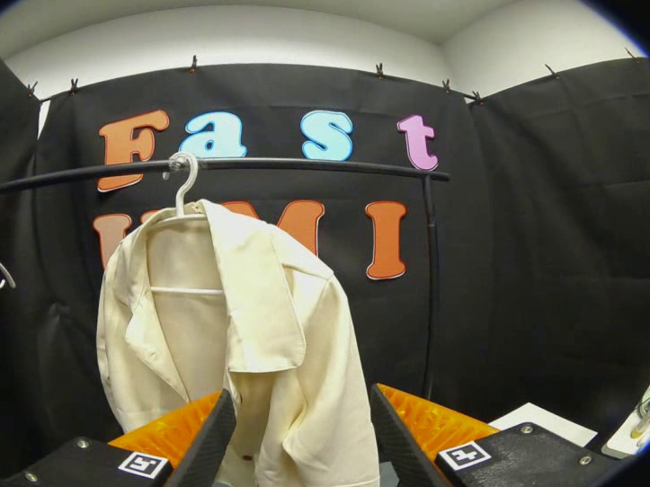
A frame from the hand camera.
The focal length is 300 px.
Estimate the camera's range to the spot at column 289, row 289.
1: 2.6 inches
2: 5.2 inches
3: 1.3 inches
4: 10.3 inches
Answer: 4
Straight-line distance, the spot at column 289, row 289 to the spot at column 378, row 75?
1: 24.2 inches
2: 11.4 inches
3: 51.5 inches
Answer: 3
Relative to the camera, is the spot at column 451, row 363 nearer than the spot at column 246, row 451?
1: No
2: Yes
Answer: 1
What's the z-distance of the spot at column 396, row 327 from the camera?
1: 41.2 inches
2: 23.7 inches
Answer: 1
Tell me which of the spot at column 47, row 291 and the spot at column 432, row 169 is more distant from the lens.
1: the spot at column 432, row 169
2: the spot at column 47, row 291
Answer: 1
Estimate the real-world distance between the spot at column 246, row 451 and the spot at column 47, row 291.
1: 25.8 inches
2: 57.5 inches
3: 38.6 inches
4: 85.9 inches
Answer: 3
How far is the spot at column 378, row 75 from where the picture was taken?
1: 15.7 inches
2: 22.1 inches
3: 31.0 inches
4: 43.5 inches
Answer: 4
